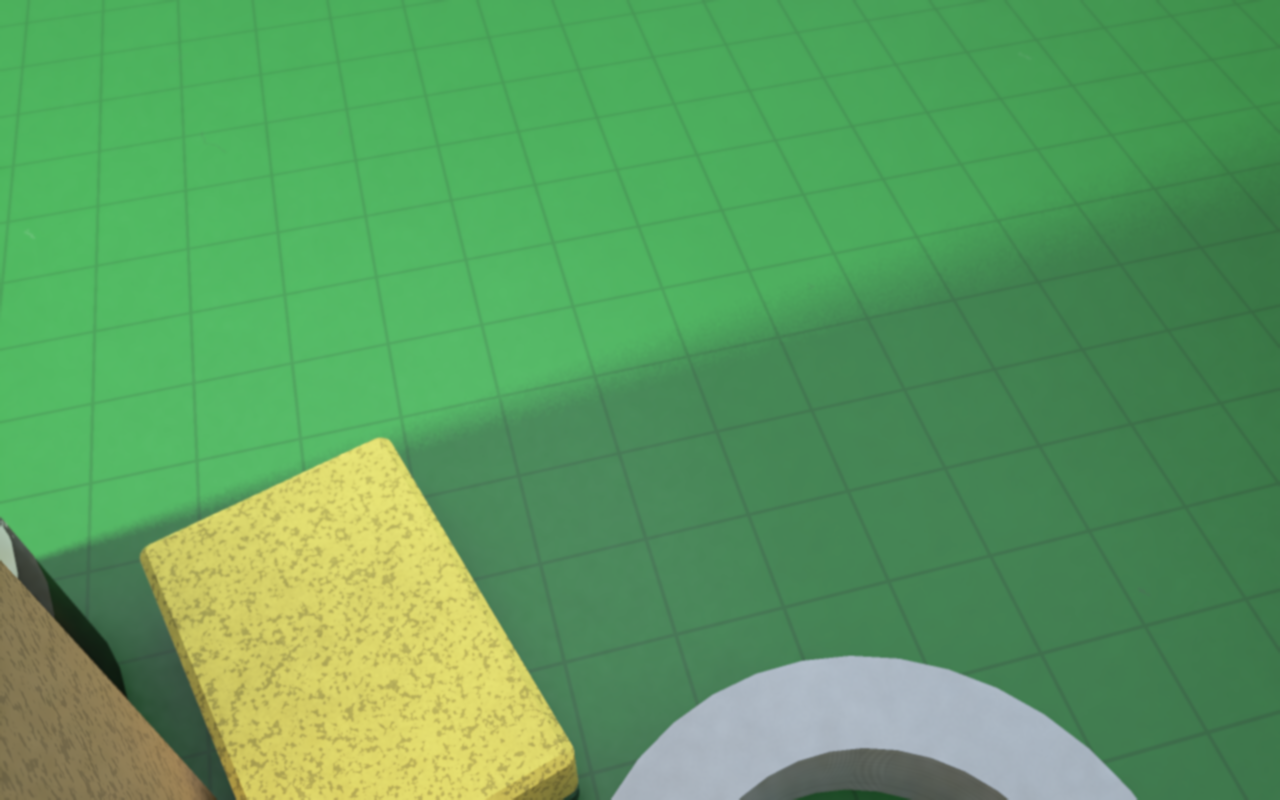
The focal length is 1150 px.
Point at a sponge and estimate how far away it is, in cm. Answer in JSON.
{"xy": [352, 647], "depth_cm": 23.6}
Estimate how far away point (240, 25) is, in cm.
40.9
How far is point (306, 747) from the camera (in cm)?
22.3
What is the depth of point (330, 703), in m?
0.228
